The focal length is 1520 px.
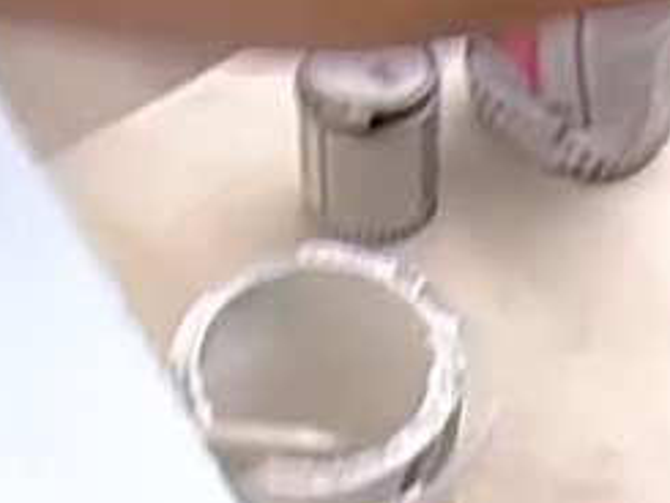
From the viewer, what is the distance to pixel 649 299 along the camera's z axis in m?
1.172

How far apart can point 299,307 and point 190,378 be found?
9.9 centimetres

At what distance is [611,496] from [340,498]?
29.3 centimetres

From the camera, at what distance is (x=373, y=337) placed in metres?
0.973

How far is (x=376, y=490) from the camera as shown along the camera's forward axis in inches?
31.84

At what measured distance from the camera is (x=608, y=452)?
105.4cm

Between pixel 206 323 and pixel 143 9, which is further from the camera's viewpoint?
pixel 206 323

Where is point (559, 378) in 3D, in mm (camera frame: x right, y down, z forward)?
(161, 91, 1093)

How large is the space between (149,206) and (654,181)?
39.3 cm

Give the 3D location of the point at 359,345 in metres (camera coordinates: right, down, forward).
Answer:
(0.016, 0.060, 0.978)

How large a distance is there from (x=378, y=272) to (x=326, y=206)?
275 millimetres

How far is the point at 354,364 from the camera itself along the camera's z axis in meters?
0.994

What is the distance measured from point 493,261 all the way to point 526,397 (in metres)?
0.127

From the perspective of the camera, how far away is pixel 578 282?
1.163m

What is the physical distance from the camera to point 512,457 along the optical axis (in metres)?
1.037

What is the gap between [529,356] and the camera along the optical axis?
110.0 cm

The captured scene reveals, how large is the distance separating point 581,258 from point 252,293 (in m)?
0.363

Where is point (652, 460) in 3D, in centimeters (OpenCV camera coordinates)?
(22.0, 14.5, 105.4)

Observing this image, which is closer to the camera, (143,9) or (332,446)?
(143,9)

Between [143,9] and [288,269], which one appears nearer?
[143,9]

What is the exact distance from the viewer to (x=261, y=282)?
89.4cm
